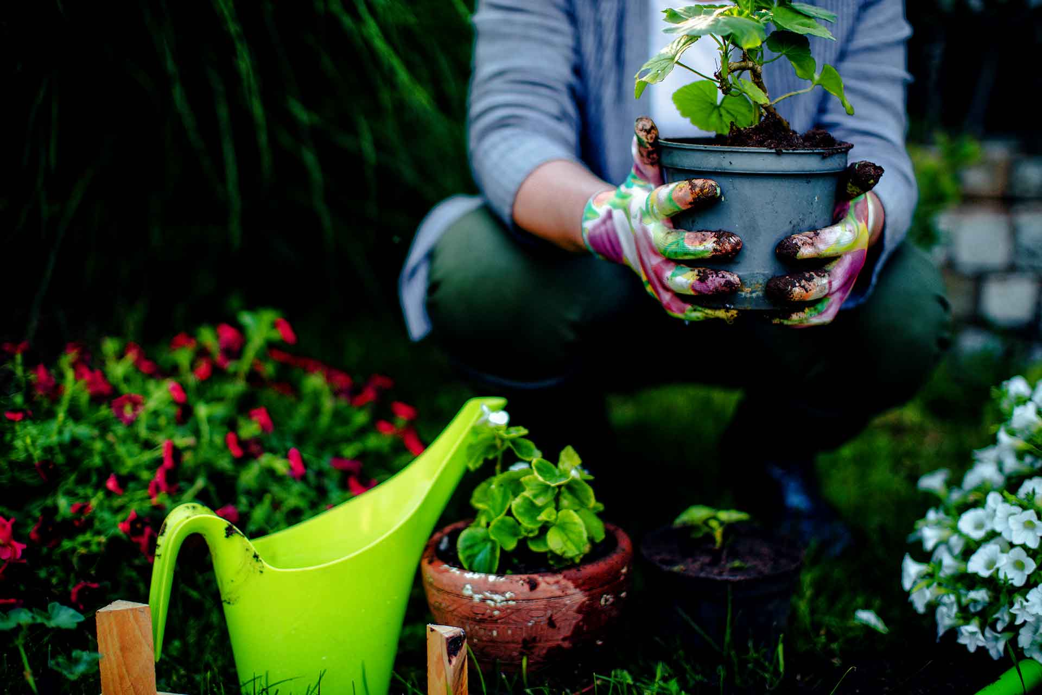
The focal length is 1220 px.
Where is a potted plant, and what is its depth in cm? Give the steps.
Pixel: (528, 556)
Edge pixels: (522, 427), (533, 669)
Size in the image = √((533 − 522)² + (669 − 427)²) = 242 px
Physical size ≈ 19.2 cm
Depth = focal length × physical size / size in the image = 1220 × 19.2 / 242 = 96.8 cm
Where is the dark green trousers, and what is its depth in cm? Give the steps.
Pixel: (640, 345)
Edge pixels: (427, 308), (927, 370)
Size in the image = √((927 − 427)² + (370 − 308)²) = 504 px
Physical size ≈ 49.5 cm
Depth = focal length × physical size / size in the image = 1220 × 49.5 / 504 = 119.8 cm
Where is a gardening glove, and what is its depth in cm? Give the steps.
Pixel: (655, 235)
Edge pixels: (635, 127), (714, 317)
Size in the image = √((714 − 635)² + (317 − 127)²) = 206 px
Physical size ≈ 16.0 cm
Depth = focal length × physical size / size in the image = 1220 × 16.0 / 206 = 94.8 cm
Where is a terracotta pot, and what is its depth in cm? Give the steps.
Pixel: (528, 604)
Edge pixels: (430, 607), (624, 601)
Size in the image = √((624 − 430)² + (607 − 601)²) = 194 px
Physical size ≈ 15.2 cm
Depth = focal length × physical size / size in the image = 1220 × 15.2 / 194 = 95.6 cm
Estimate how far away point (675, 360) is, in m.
1.265
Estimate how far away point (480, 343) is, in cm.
119.9
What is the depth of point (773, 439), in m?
1.261
